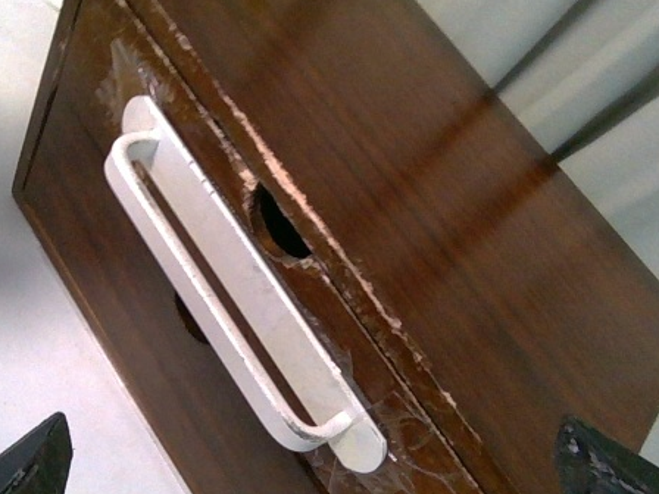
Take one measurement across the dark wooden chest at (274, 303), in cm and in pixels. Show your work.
Actual span ~ 34.0 cm
Endpoints: (145, 417), (502, 106)
Span in pixels = sqrt((502 - 145)**2 + (417 - 106)**2) = 473 px
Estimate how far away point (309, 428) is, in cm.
24.0
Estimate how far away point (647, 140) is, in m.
0.414
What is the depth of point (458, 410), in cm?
22.0
